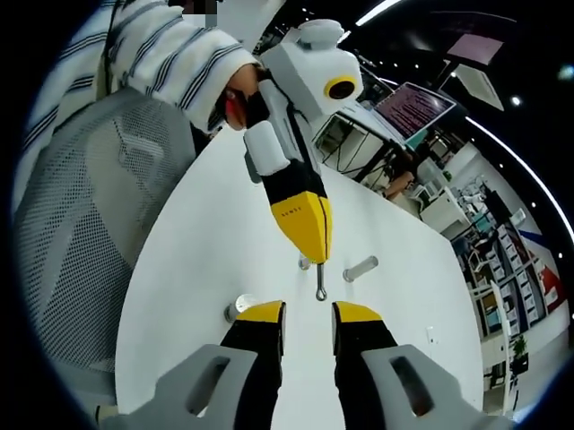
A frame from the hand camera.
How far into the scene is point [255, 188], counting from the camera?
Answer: about 34 centimeters
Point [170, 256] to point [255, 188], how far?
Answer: about 19 centimeters
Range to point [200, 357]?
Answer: about 5 centimeters
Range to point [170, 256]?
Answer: about 20 centimeters
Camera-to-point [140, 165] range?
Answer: about 19 centimeters
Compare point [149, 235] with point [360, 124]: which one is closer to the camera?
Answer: point [149, 235]
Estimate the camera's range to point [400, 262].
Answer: about 43 centimeters
